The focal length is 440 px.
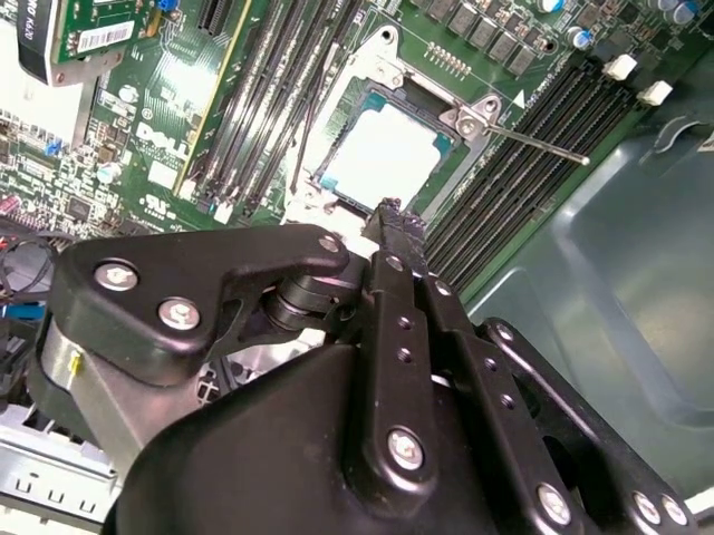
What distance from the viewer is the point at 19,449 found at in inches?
9.46

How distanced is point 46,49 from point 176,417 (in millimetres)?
129

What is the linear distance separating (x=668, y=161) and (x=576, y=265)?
56mm

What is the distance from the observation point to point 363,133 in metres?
0.204

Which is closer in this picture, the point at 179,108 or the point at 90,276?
the point at 90,276

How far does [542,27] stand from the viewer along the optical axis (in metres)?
0.183

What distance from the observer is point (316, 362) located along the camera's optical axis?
8.0 centimetres

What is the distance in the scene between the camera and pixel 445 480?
0.069m

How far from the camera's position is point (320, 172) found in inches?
8.65

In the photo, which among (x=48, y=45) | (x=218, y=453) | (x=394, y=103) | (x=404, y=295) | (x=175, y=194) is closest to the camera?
(x=218, y=453)

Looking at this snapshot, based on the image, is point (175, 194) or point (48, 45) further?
point (175, 194)

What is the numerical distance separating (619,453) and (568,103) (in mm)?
159

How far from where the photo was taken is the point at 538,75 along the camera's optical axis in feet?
0.634

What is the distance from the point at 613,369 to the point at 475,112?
122 millimetres

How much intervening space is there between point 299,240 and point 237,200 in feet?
0.425

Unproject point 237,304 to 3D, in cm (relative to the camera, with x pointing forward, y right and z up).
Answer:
(9.7, -2.6, -0.9)

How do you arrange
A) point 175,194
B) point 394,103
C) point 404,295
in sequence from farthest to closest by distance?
point 175,194, point 394,103, point 404,295

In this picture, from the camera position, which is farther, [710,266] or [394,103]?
[394,103]

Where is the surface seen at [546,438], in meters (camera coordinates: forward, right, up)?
(0.103, 0.045, -0.041)

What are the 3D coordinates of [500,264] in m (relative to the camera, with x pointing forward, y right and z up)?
(0.249, 0.082, 0.000)

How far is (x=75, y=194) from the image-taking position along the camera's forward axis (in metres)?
0.241

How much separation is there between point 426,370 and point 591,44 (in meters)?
0.172

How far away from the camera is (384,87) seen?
0.197 m
